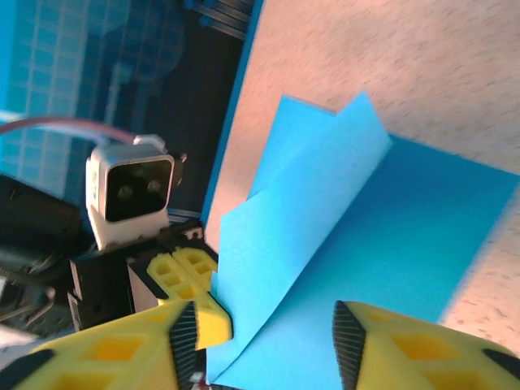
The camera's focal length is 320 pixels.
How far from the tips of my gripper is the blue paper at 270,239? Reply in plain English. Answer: From the fingertips, the distance to the blue paper at 270,239 comes to 4.1 centimeters.
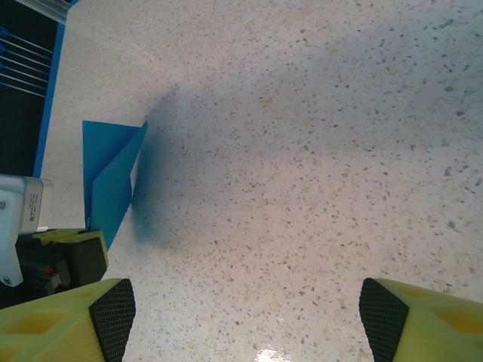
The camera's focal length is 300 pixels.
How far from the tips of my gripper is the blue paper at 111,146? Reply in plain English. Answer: From the fingertips, the distance to the blue paper at 111,146 comes to 26.6 centimeters.
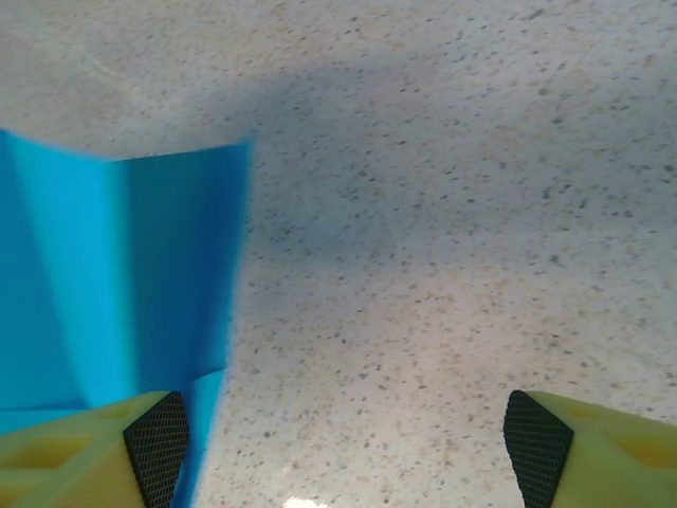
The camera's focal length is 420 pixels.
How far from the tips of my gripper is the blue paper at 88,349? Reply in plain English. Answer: From the fingertips, the distance to the blue paper at 88,349 comes to 10.7 centimeters.
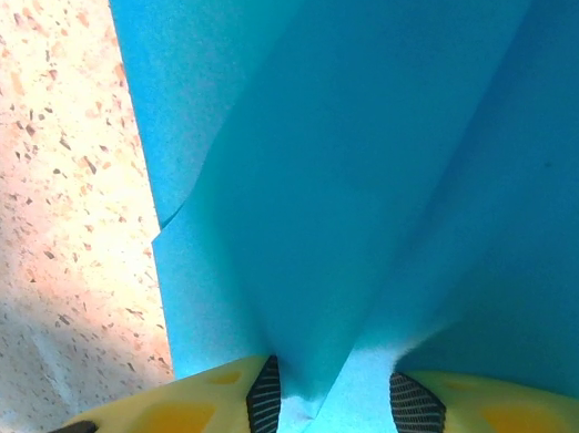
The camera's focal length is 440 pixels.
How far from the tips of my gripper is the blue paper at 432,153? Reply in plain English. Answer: From the fingertips, the distance to the blue paper at 432,153 comes to 5.3 centimeters.
